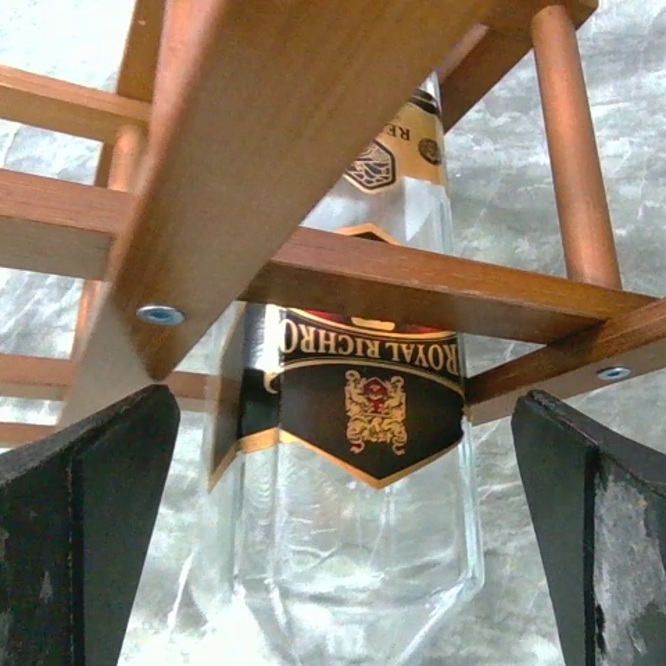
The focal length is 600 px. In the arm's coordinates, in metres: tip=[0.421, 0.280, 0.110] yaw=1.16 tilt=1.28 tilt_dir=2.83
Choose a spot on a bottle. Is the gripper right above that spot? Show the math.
Bottle: pixel (342, 551)
Where the gripper would land: (344, 405)
Error right in the picture ≈ 0.003 m
Error up in the picture ≈ -0.035 m
Picture right, in the arm's axes = (cos(yaw), sin(yaw)) = (cos(1.16), sin(1.16)) = (0.399, 0.917)
Picture up, in the arm's axes = (-sin(yaw), cos(yaw)) = (-0.917, 0.399)
Move = error right × picture right + error up × picture up = 0.003 × (0.399, 0.917) + (-0.035) × (-0.917, 0.399) = (0.033, -0.011) m
Target = tip + move = (0.421, 0.280) + (0.033, -0.011) = (0.454, 0.269) m
Length of the move = √(0.033² + (-0.011)²) = 0.035 m
Lined up (within 0.02 m)? 0.035 ≥ 0.02, so no
